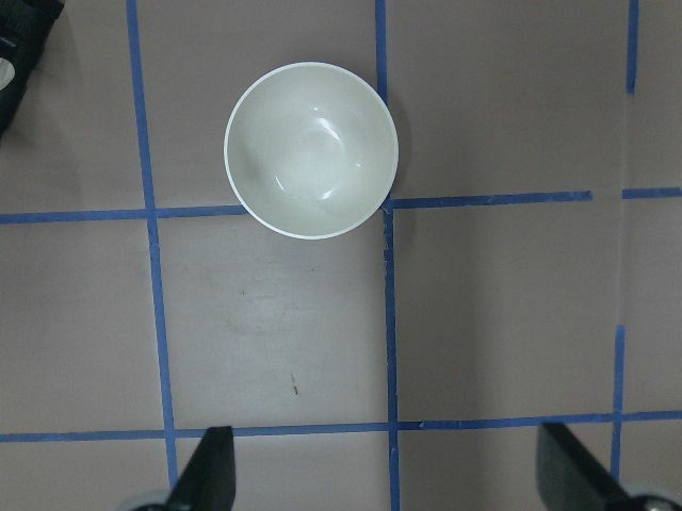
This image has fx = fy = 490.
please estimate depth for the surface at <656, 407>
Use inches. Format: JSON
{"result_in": 20.9}
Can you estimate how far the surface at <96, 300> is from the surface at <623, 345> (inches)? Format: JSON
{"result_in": 21.9}
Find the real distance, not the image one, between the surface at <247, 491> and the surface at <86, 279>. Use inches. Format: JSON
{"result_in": 11.3}
